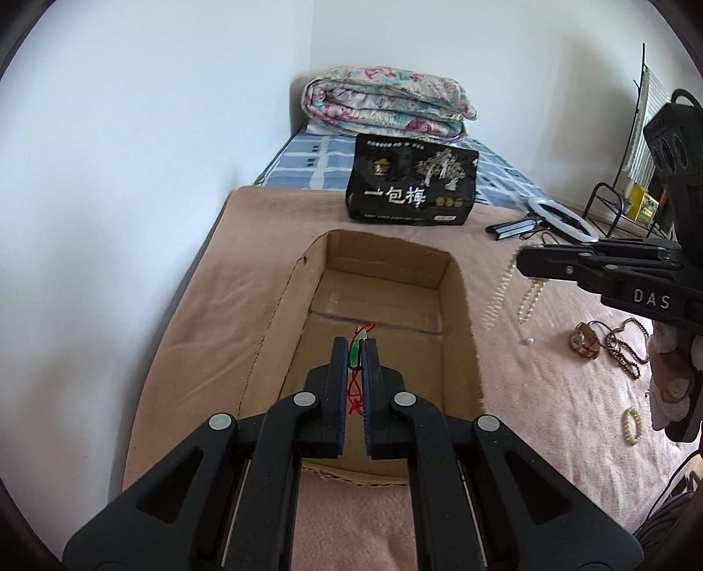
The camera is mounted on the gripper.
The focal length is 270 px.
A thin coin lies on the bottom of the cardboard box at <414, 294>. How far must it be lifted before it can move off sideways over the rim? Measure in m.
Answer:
Around 0.05 m.
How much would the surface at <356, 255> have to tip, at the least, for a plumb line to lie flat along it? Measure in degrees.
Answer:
Around 12 deg.
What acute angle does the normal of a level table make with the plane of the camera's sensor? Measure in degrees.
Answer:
Around 44 deg.
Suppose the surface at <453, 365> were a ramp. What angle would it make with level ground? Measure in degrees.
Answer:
Around 81 deg.
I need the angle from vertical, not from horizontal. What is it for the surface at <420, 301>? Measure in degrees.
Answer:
Around 88 deg.
